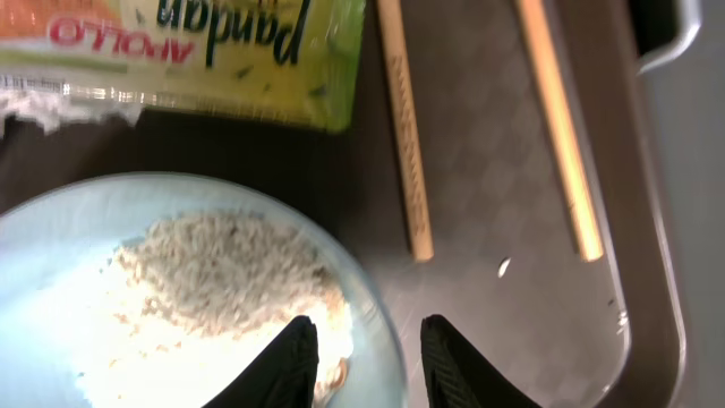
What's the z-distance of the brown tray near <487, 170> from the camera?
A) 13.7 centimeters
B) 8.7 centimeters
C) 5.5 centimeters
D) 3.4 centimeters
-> A
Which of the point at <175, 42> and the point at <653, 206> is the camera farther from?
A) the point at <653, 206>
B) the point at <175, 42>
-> A
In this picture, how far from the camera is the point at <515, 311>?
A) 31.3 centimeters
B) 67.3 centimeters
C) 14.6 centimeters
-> C
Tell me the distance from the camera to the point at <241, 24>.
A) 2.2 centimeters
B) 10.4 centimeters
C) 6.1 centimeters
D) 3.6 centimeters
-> B
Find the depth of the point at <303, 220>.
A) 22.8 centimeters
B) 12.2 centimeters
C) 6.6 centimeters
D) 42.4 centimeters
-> B
